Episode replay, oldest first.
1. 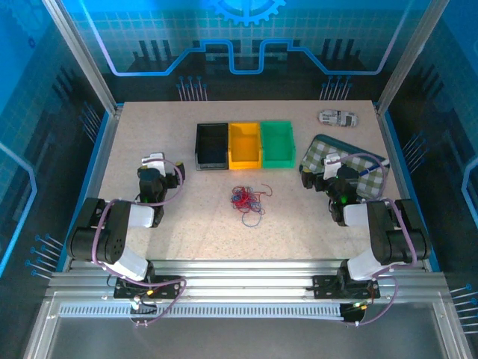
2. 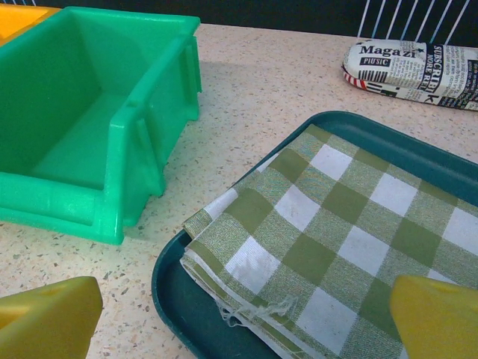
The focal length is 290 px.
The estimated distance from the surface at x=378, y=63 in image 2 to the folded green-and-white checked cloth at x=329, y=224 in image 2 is 187 millimetres.
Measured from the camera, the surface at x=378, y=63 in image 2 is 281 millimetres away.
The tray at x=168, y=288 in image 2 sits 162 millimetres from the camera.
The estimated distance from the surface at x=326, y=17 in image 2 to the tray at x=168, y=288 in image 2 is 390 millimetres.
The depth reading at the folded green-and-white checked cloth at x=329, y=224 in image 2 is 187 millimetres.
